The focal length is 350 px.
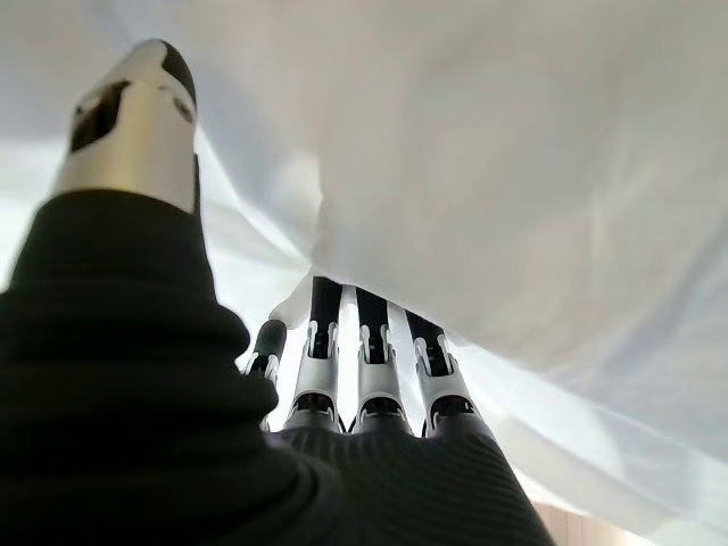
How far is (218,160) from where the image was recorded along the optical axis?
0.132 metres

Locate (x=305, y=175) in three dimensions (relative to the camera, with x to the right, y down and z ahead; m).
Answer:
(-0.012, -0.027, 0.124)

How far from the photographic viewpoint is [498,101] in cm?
10.8

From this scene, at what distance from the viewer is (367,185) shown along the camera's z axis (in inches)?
4.80

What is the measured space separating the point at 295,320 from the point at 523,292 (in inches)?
3.17

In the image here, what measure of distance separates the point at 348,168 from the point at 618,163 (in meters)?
0.081

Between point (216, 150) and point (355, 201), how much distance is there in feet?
0.178

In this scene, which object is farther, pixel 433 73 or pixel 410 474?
pixel 433 73

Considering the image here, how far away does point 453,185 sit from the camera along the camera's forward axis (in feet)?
0.387

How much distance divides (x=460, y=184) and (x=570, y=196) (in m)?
0.034

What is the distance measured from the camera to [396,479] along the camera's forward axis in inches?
2.54

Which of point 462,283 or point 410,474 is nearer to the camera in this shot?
point 410,474

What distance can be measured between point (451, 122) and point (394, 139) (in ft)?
0.059

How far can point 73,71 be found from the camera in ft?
0.411

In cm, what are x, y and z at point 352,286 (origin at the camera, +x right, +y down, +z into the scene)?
(0.5, 1.2, 13.0)

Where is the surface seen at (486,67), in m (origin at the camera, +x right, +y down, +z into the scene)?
(0.042, -0.053, 0.105)

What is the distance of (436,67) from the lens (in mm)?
106

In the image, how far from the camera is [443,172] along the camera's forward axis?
0.385ft

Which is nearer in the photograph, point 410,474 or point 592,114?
point 410,474

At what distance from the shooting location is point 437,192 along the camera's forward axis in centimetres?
11.9

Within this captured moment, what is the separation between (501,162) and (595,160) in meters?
0.026
